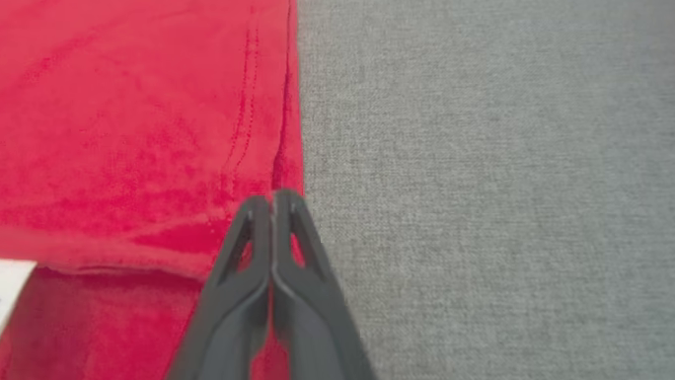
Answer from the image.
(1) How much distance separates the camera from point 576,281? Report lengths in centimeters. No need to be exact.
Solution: 15 centimeters
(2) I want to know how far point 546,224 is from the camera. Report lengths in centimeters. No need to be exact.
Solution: 16 centimeters
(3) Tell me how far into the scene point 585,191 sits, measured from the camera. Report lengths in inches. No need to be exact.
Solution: 6 inches
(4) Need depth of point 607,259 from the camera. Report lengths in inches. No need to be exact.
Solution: 6 inches
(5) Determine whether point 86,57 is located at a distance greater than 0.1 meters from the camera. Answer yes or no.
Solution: yes
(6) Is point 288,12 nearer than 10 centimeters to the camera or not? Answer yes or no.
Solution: no
